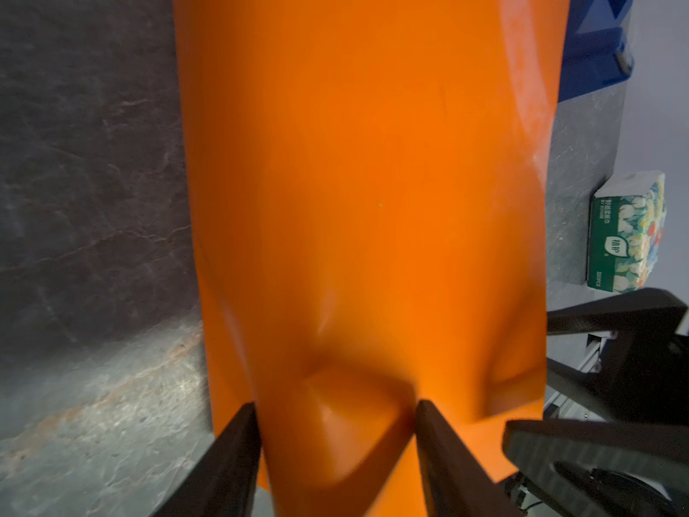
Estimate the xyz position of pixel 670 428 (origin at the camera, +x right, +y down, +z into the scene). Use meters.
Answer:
(0.096, 0.047, 0.090)

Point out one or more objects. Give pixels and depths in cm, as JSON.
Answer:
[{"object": "patterned white-and-green tissue packet", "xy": [625, 233], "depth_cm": 40.2}]

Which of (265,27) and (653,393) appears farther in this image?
(653,393)

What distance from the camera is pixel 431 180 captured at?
8.3cm

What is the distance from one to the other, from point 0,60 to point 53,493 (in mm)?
139

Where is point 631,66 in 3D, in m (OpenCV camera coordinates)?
(0.201, -0.126, 0.211)

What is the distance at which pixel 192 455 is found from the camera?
0.14 metres

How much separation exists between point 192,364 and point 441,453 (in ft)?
0.35

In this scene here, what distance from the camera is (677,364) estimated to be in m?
0.14

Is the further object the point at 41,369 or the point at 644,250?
the point at 644,250

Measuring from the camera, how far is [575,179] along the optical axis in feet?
1.22

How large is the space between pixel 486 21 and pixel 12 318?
170mm

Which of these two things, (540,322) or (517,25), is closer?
(517,25)

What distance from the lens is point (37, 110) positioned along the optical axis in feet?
0.29

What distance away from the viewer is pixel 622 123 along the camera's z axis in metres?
0.46

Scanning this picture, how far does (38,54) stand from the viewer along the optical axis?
0.281 feet

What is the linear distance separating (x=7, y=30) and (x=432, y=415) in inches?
6.48

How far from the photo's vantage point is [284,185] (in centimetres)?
6.5
